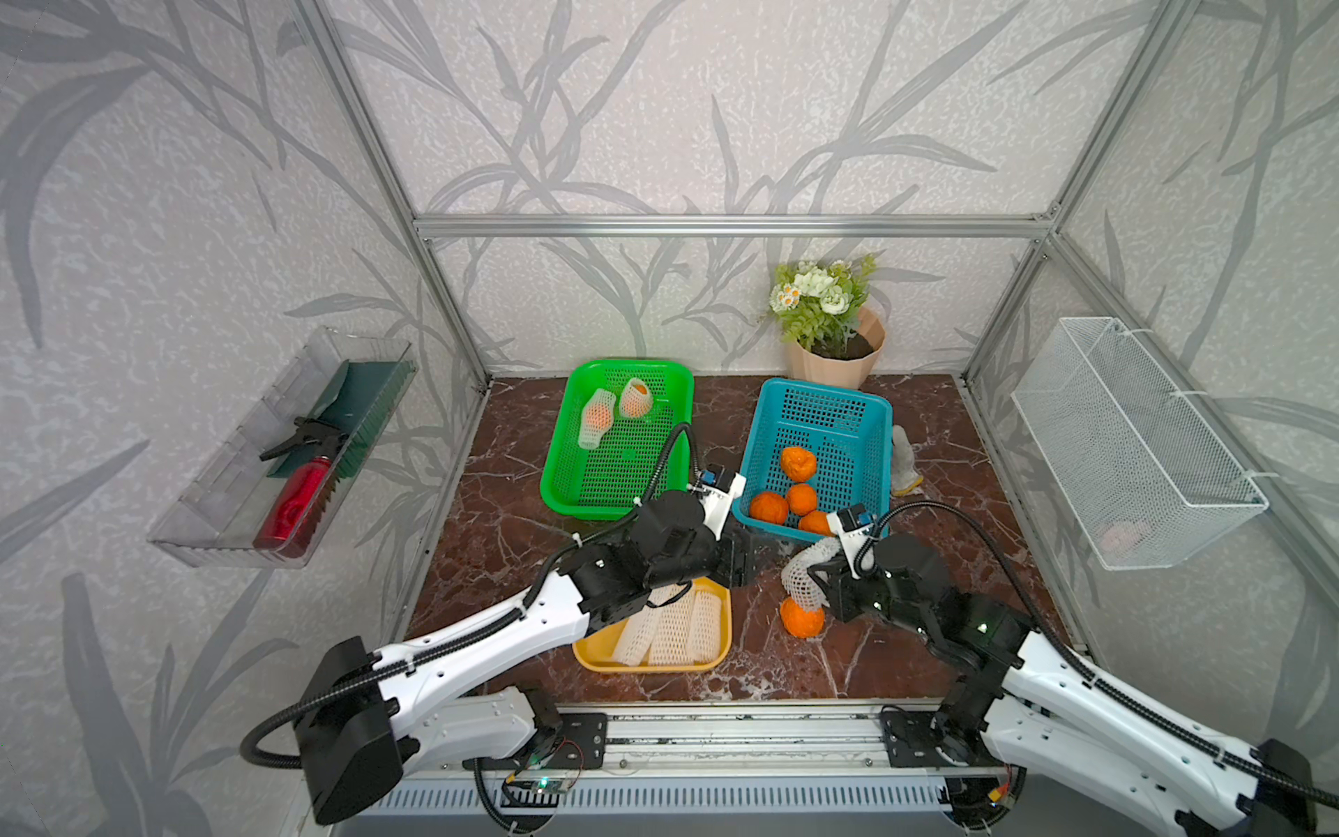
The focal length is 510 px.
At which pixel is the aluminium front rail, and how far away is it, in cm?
(637, 741), 76.1 cm
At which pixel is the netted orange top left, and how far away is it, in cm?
(598, 411), 106.9 cm
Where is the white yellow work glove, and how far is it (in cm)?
(907, 478), 104.0 cm
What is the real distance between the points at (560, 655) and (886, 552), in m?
0.552
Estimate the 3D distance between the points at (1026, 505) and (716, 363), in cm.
73.4
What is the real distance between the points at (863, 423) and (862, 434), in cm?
2.7
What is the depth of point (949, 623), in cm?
58.4
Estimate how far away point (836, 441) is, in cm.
111.1
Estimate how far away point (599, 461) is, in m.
1.068
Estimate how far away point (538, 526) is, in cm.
98.2
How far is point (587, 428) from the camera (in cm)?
105.9
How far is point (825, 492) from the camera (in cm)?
102.3
